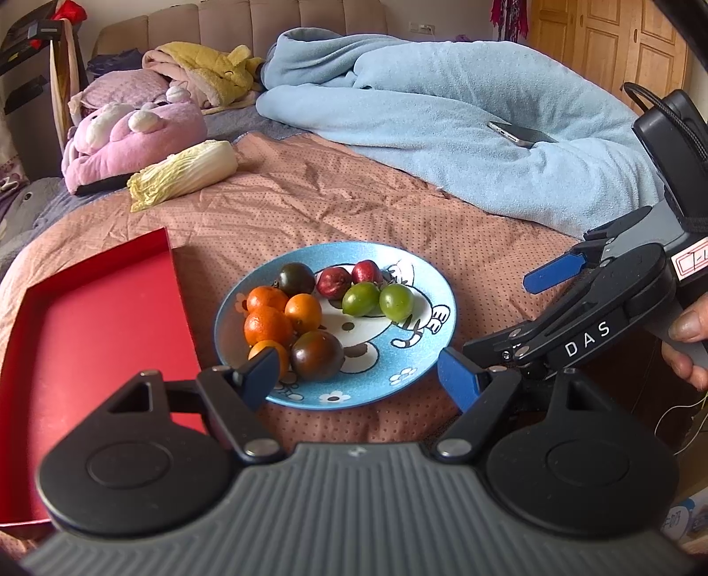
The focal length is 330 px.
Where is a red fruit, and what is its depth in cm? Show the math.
Pixel: (335, 281)
Opposite edges: (324, 297), (343, 268)
Size in the image = sqrt((343 - 324)**2 + (297 - 268)**2) = 35 px
Actual size ~ 3.2 cm
Distance from the camera = focal length * actual size / size in the image = 330 * 3.2 / 35 = 30.2 cm
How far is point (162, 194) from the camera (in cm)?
47.2
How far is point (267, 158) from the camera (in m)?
0.558
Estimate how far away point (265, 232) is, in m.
0.393
